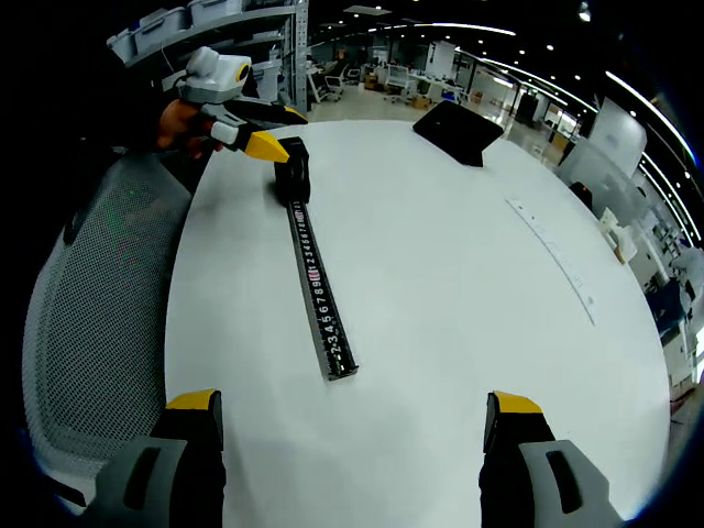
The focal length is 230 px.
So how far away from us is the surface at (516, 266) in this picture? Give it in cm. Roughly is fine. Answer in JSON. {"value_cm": 28}
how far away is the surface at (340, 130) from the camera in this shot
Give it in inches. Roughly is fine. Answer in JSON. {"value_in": 20}
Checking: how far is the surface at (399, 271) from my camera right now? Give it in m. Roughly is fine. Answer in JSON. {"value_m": 0.25}
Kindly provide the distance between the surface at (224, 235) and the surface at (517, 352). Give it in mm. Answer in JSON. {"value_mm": 385}
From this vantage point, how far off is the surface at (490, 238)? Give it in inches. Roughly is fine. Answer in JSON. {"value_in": 12}
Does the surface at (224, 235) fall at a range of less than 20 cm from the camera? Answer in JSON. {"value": false}
